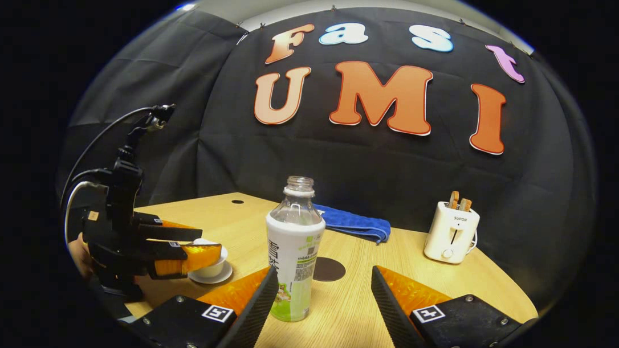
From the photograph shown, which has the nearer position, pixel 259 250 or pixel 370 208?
pixel 259 250

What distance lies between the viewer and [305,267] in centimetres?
16.6

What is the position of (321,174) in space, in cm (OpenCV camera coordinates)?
(4.8, 0.2, 70.8)

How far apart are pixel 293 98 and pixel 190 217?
679 mm

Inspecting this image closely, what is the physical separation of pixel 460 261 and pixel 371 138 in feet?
1.789

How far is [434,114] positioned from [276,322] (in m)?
0.766

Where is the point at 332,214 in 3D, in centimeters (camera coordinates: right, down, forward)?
(8.3, 16.6, 64.3)

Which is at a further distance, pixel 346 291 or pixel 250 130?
pixel 250 130

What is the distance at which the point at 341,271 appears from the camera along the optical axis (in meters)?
0.342

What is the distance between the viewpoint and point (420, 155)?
0.538m

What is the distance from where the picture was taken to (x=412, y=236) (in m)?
0.541

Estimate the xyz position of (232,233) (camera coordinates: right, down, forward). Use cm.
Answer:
(-23.2, 19.3, 48.3)

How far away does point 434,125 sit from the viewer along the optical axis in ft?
1.657

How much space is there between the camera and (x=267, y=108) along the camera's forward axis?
2.592 feet

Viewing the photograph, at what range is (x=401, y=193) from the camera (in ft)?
1.903

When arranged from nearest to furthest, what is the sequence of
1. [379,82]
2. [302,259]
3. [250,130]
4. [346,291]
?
[302,259] → [346,291] → [379,82] → [250,130]

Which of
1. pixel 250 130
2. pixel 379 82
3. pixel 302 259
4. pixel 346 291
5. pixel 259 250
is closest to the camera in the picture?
pixel 302 259

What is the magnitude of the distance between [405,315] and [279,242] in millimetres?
130

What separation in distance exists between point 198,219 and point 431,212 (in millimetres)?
831

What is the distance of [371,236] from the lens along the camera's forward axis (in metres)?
0.519

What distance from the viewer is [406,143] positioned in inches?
22.04

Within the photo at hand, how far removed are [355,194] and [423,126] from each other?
0.378 m

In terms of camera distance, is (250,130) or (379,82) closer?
(379,82)
